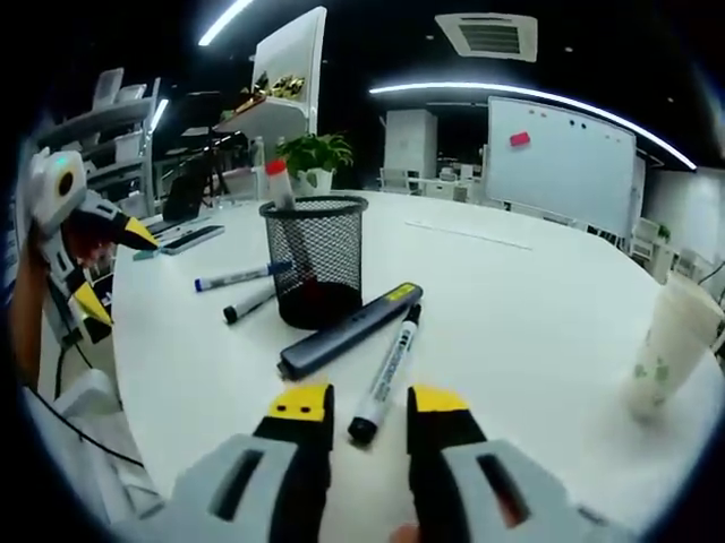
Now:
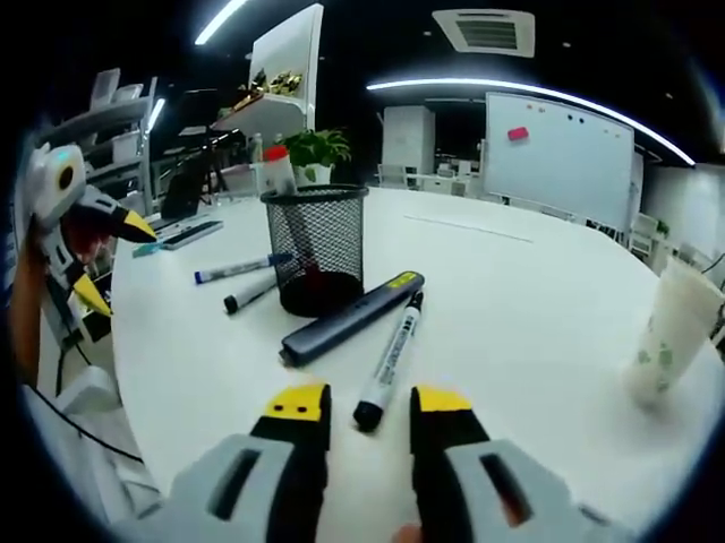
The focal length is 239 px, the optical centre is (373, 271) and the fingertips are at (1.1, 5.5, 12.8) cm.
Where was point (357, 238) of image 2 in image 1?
[355, 251]
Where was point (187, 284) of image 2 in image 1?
[187, 291]
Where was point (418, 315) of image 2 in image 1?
[415, 328]
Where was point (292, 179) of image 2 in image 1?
[291, 193]
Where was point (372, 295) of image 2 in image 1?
[370, 308]
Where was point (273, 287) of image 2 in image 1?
[272, 297]
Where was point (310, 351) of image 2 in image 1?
[308, 364]
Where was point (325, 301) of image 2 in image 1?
[323, 313]
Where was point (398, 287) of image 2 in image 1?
[396, 300]
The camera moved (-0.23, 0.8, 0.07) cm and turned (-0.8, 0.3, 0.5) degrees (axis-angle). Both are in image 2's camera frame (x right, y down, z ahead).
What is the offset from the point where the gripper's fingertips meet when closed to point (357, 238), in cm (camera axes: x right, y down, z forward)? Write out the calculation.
Same point in image 1: (355, 251)
Lens distortion: small
With the camera's turn undone = (355, 251) rotated by (0.8, -0.3, -0.5) degrees = (354, 248)
Disparity in y = 248 - 238 = 10 px
Pixels from centre = 248 - 271 = -23 px
Depth = (focal length * move down - pixels from centre * move ahead) / disparity = (239 * 0.8 - (-23) * 0.07) / 10 = (191.2 - (-1.61)) / 10 = 192.81 / 10 = 19.3 cm
Right of the camera = (x - centre x) * depth / focal length = (357 - 373) * 19.3 / 239 = -1.3 cm
Down from the camera = (y - centre y) * depth / focal length = (238 - 271) * 19.3 / 239 = -2.7 cm
From the fingertips = (right, down, depth) - fingertips = (-1.3, -2.7, 19.3) - (1.1, 5.5, 12.8) = (-2.4, -8.2, 6.5) cm
Between the fingers? no
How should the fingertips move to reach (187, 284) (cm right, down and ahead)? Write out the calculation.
Same point in image 1: (187, 291)
Lens distortion: too large to triangulate
Estimated depth ~ 23.2 cm
Right of the camera ~ -23.2 cm
Down from the camera ~ 1.6 cm
From the fingertips = (right, down, depth) - fingertips = (-23.2, 1.6, 23.2) - (1.1, 5.5, 12.8) = (-24.3, -3.9, 10.4) cm
Between the fingers? no
